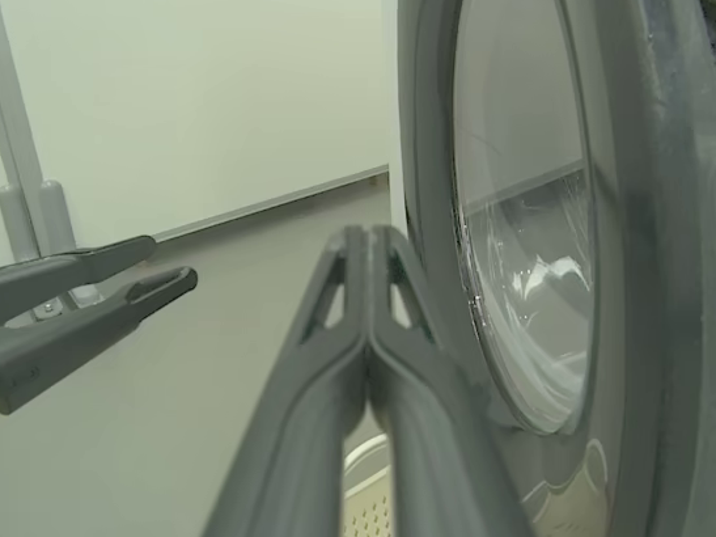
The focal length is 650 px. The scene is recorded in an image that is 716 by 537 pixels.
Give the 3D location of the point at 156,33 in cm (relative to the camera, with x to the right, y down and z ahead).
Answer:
(-33.8, -39.5, 104.9)

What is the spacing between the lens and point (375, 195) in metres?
1.456

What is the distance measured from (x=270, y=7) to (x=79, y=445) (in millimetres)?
799

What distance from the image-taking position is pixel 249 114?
3.901ft

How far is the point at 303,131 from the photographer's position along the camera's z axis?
1.261 m

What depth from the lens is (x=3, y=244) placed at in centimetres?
104.4

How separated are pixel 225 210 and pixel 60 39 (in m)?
0.413

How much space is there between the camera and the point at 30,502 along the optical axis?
876 mm

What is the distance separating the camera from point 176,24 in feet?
3.480

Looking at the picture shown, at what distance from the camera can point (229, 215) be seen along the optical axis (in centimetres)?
126.3

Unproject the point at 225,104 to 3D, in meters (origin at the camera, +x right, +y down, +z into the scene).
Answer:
(-0.243, -0.303, 1.159)

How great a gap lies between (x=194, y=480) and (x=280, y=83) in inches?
28.23

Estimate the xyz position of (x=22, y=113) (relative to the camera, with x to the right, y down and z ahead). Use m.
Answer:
(-0.522, -0.243, 0.974)

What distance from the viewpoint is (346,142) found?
1325 millimetres

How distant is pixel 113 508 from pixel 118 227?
49.4 centimetres

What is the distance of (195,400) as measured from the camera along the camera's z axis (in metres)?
1.023

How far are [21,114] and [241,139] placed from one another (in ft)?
1.236
